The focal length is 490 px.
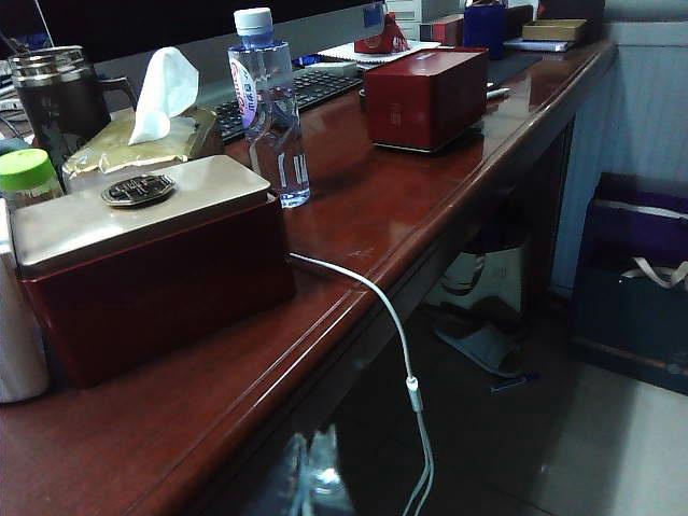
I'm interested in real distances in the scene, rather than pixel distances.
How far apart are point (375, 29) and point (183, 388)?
91.9 centimetres

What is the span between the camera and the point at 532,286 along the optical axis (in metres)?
1.429

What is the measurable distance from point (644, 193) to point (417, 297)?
3.288 feet

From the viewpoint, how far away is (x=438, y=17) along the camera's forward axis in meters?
1.213

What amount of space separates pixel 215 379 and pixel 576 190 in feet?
4.009

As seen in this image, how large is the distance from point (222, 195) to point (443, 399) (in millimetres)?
1050

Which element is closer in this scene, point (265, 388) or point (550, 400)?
point (265, 388)

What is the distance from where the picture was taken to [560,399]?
1193 mm

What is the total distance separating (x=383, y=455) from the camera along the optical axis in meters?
1.117

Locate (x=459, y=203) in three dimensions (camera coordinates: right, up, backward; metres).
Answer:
(0.116, 0.055, -0.490)

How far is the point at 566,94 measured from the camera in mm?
793

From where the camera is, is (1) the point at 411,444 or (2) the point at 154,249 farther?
(1) the point at 411,444

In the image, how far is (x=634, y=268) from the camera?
1140mm

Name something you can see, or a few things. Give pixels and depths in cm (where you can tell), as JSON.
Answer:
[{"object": "box", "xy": [150, 269], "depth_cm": 30.2}, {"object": "white cable", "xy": [415, 396]}]

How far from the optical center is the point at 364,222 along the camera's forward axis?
466 millimetres

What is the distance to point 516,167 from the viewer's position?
0.623 metres

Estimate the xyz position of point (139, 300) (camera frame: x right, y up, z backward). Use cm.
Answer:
(-12.7, -2.6, -30.6)
